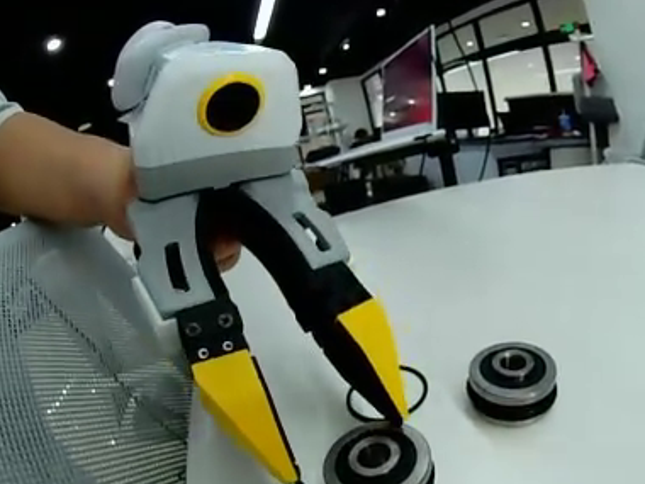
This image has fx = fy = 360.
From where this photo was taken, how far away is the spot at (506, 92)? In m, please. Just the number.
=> 3.485
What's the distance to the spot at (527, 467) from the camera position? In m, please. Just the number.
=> 0.102
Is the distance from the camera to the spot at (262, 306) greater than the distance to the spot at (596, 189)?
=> no
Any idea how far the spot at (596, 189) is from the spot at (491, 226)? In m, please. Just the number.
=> 0.318
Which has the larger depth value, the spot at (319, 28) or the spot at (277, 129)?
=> spot at (319, 28)
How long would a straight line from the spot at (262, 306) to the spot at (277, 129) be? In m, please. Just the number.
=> 0.213
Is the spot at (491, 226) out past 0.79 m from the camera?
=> no
